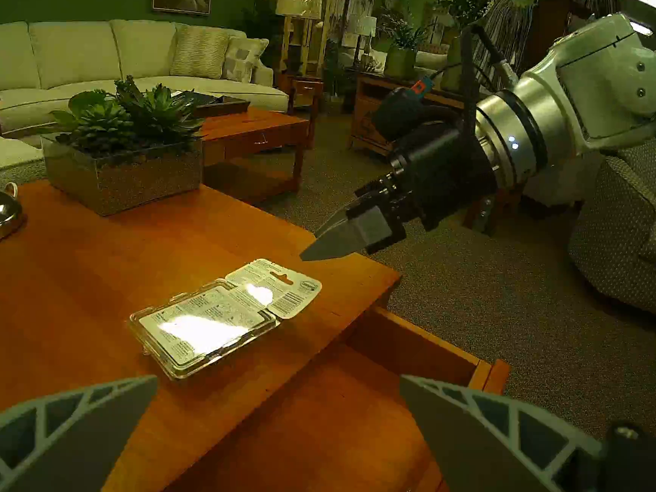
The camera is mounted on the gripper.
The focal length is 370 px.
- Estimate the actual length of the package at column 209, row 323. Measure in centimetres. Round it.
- My estimate is 17 cm.
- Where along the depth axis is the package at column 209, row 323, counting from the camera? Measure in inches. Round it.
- The depth is 13 in.
